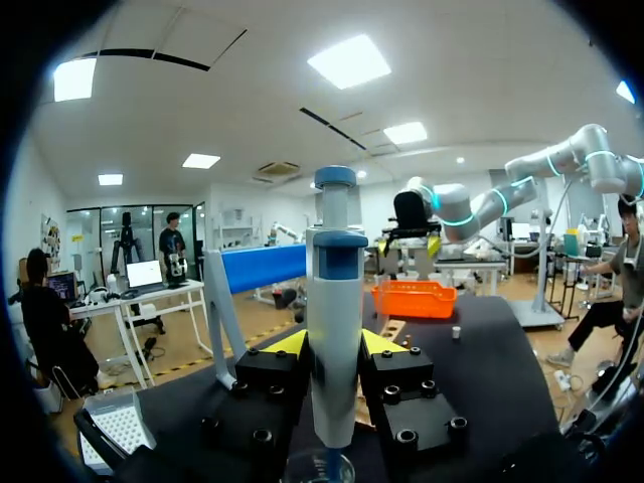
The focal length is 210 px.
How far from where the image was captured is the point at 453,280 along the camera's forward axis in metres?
2.85

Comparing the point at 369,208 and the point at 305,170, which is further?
the point at 369,208

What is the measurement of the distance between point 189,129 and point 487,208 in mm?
3170

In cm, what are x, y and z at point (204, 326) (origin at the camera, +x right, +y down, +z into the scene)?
(-169.3, 99.2, 235.3)

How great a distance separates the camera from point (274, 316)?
9.359 ft

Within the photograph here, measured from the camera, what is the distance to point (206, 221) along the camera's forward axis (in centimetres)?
444.4

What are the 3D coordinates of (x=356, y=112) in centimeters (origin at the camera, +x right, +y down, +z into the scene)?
(31.3, -179.7, 231.6)

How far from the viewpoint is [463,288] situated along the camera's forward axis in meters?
2.34

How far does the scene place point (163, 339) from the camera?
1.84 metres

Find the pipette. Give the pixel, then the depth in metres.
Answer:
[334, 333], 0.083 metres

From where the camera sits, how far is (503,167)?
3.66m

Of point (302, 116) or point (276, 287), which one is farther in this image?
point (276, 287)

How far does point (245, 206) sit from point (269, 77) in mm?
3796

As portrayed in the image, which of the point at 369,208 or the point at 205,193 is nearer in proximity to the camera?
the point at 205,193

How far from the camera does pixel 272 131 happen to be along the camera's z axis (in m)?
2.62

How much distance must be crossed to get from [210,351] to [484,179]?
20.356 ft

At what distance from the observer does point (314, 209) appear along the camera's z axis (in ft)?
22.27

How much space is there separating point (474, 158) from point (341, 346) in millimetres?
4945
